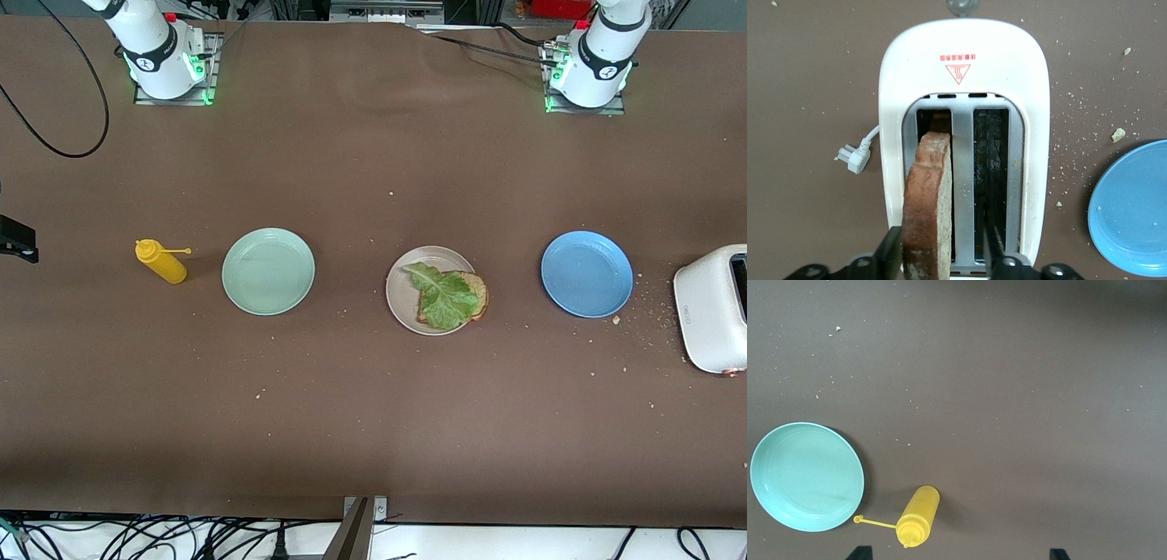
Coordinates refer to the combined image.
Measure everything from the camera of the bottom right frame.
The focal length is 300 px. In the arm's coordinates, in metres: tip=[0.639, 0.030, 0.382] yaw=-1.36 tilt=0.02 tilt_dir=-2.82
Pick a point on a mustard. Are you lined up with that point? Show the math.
Mustard: at (919, 514)
Where the gripper would land: (975, 449)
Gap right in the image ≈ -0.079 m
Gap up in the image ≈ -0.076 m
Image right, in the arm's axes = (cos(yaw), sin(yaw)) = (cos(-1.36), sin(-1.36)) = (0.209, -0.978)
Image up, in the arm's axes = (-sin(yaw), cos(yaw)) = (0.978, 0.209)
Move = gap right × image right + gap up × image up = -0.079 × (0.209, -0.978) + (-0.076) × (0.978, 0.209) = (-0.091, 0.061) m
Goal = tip + move = (0.639, 0.030) + (-0.091, 0.061) = (0.548, 0.091) m
Distance to move = √((-0.091)² + 0.061²) = 0.110 m
Lined up (within 0.02 m)? 0.110 ≥ 0.02, so no
